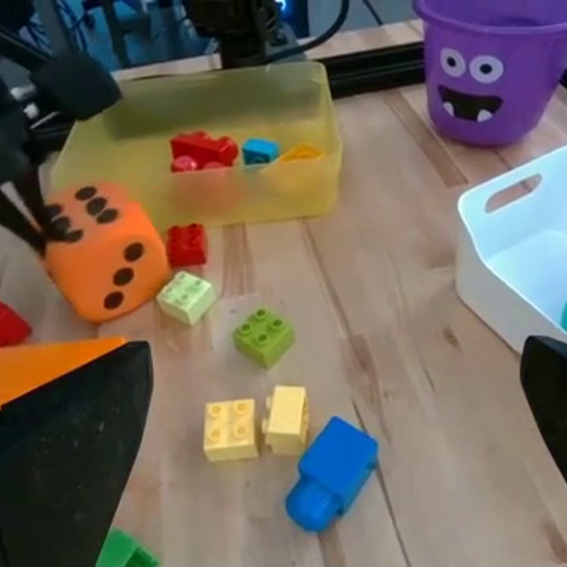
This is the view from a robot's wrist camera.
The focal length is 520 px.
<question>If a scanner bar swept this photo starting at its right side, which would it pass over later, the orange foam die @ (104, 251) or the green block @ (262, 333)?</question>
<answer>the orange foam die</answer>
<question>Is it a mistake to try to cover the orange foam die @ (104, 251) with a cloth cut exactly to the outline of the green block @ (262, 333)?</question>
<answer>yes</answer>
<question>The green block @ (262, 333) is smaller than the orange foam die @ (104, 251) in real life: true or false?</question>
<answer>true</answer>
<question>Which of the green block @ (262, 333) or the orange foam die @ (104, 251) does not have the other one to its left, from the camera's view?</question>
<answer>the orange foam die</answer>
